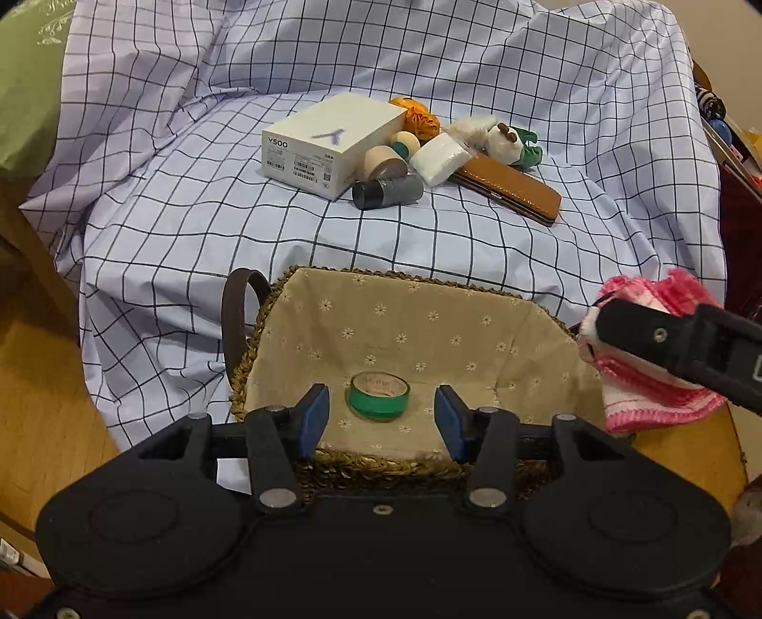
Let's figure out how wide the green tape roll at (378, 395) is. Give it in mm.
approximately 49 millimeters
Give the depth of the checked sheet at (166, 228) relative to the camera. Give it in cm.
approximately 29.0 centimeters
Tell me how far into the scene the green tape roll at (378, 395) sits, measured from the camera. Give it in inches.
approximately 10.5 inches
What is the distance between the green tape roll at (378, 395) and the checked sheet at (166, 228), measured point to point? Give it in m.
approximately 0.252 meters
